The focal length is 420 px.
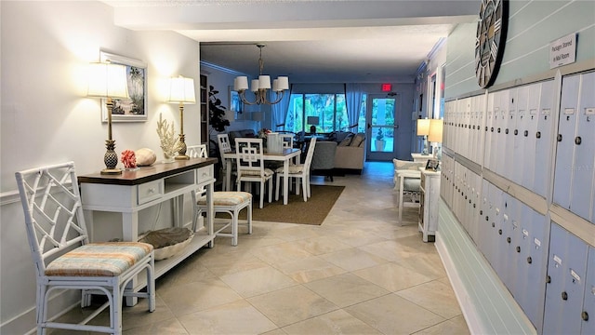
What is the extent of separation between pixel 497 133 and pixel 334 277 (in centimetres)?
180

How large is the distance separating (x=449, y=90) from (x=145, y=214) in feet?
9.67

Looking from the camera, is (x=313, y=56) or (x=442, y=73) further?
(x=313, y=56)

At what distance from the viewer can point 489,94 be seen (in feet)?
7.39

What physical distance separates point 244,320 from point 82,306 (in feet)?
3.66

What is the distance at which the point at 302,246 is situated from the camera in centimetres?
416

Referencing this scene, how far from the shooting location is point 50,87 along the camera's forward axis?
2.55 m

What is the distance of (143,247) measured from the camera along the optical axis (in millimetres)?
2559

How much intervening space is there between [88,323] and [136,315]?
27 centimetres

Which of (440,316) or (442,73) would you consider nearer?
(440,316)

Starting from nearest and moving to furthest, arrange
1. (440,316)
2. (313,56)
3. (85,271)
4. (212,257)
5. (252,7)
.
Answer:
(85,271) → (440,316) → (252,7) → (212,257) → (313,56)

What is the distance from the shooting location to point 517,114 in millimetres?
1780

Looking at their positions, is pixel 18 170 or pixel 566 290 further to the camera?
pixel 18 170

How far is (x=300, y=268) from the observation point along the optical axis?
3.55 meters

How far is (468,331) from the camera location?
251cm

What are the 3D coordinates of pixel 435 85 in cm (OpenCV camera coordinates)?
(207, -123, 631)

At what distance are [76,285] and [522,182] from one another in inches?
86.4

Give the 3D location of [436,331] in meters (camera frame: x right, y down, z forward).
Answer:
(0.83, 0.98, 2.51)

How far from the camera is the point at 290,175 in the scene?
634 centimetres

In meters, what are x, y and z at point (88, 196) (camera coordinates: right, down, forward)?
(-1.35, 0.19, 2.72)

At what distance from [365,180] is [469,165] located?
5876mm

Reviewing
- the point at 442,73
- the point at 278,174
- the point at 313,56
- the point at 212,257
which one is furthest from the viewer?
the point at 313,56

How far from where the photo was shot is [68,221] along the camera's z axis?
8.28 feet
